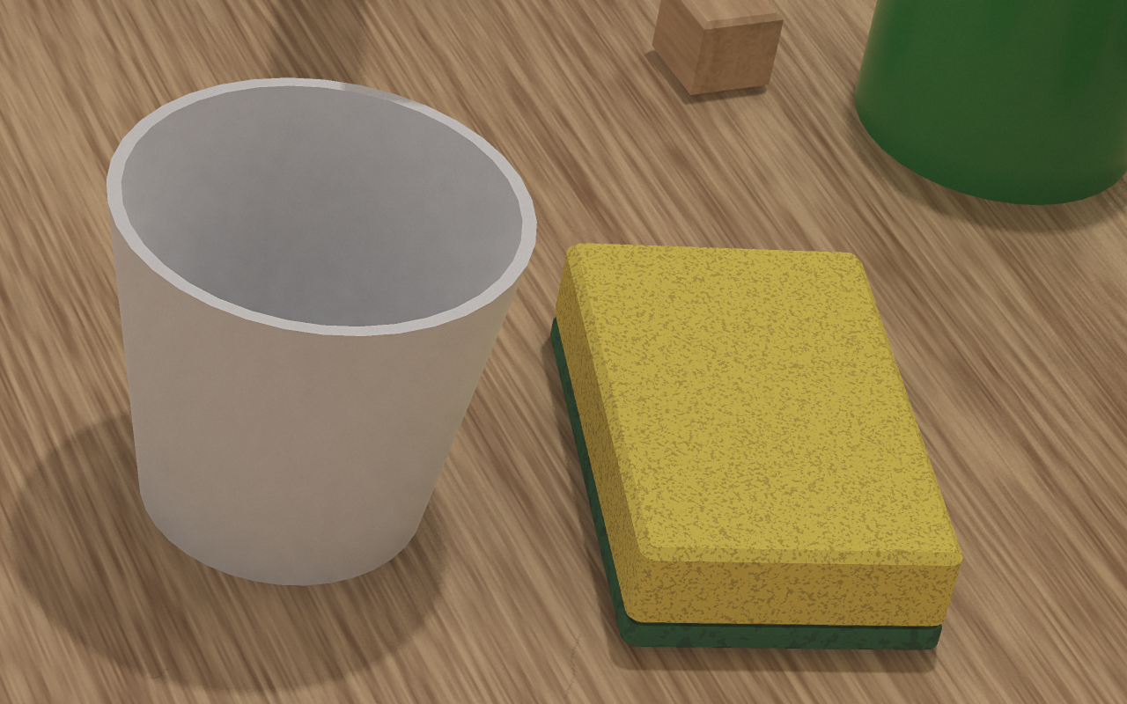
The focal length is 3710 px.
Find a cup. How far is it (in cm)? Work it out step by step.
Location: (317, 243)
Endpoints: (307, 78), (362, 573)
Span in pixels = sqrt((362 - 307)^2 + (573 - 78)^2) = 498 px
Real span ≈ 10.6 cm
Distance from the camera = focal length * real span / span in pixels = 3710 * 10.6 / 498 = 79.0 cm
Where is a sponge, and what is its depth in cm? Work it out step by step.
Location: (750, 451)
Endpoints: (586, 485), (911, 409)
Span in pixels = sqrt((911 - 586)^2 + (485 - 409)^2) = 334 px
Real span ≈ 7.4 cm
Distance from the camera = focal length * real span / span in pixels = 3710 * 7.4 / 334 = 82.2 cm
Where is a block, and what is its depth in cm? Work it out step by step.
Location: (718, 42)
Endpoints: (654, 47), (777, 47)
Span in pixels = 777 - 654 = 123 px
Real span ≈ 3.3 cm
Distance from the camera = focal length * real span / span in pixels = 3710 * 3.3 / 123 = 99.5 cm
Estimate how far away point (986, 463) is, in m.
0.853
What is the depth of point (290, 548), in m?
0.774
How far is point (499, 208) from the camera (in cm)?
77.9
